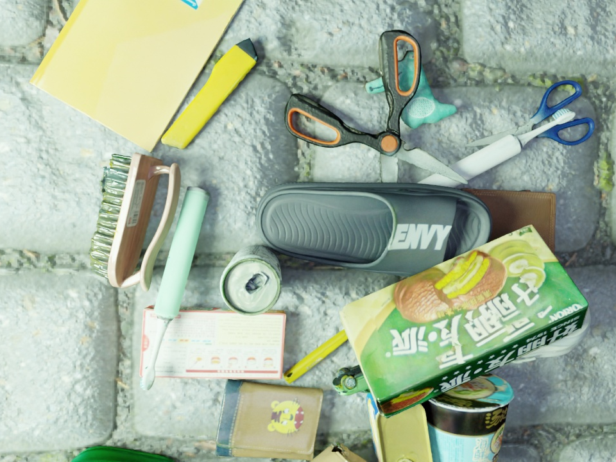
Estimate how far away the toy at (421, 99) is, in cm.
69.6
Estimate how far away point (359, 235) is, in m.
0.608
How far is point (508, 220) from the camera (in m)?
0.709
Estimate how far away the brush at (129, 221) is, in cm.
63.1
